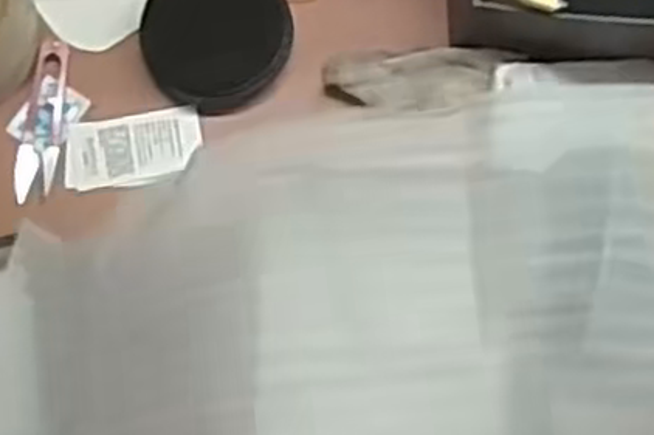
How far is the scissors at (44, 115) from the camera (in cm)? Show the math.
Edges: (60, 44), (20, 207)
Real size across the line of sight: about 10.6 cm
Apparent size = sqrt((60 - 20)^2 + (207 - 44)^2) = 168 px
Focal length: about 1080 px
Depth = focal length * real size / apparent size = 1080 * 10.6 / 168 = 68.1 cm
